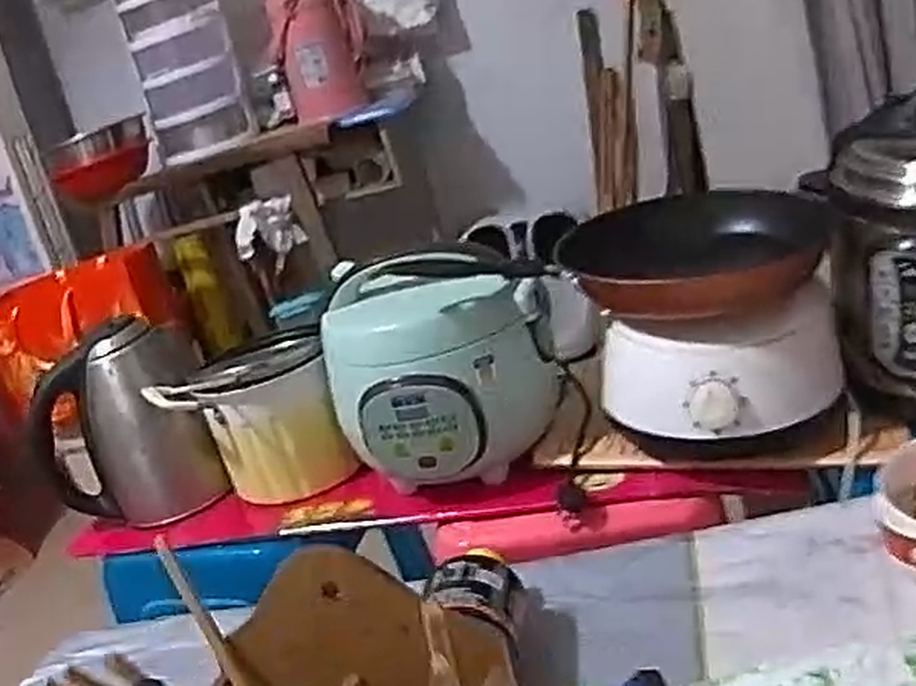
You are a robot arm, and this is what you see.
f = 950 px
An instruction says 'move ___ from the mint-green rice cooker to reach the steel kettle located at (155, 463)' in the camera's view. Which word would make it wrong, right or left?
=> right
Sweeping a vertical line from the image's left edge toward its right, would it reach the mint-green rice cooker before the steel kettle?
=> no
